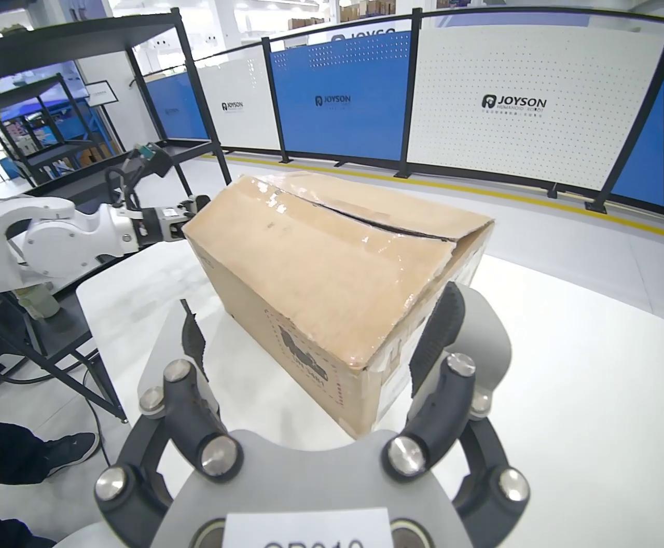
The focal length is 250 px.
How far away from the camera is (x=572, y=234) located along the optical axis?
4.700ft

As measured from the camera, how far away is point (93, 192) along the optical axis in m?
0.576

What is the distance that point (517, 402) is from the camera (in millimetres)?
279

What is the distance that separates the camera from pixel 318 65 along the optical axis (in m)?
2.158

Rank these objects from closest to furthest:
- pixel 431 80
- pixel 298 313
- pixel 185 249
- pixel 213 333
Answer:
pixel 298 313 → pixel 213 333 → pixel 185 249 → pixel 431 80

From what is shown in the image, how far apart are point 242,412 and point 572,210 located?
2398 millimetres

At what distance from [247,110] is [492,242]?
116.98 inches

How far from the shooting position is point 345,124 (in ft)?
7.804

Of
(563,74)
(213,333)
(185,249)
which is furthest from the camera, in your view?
(563,74)

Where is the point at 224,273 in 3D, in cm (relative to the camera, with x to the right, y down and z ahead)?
(-10.3, -0.7, 27.2)

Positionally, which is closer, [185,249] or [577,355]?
[577,355]

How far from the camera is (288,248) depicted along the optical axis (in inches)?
9.68

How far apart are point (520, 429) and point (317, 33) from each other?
9.467 feet

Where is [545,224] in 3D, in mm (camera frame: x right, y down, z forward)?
(1474, -375, 1531)

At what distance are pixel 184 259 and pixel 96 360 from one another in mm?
750

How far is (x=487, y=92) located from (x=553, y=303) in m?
2.039

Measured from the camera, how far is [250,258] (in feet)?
0.828

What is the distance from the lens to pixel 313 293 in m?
0.206

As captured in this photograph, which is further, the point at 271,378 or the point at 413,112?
the point at 413,112

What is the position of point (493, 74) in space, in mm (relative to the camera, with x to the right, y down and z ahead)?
(1189, -1421, 1539)

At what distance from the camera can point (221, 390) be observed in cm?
33.2

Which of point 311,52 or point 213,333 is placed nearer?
point 213,333

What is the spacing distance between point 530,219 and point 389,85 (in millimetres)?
1508
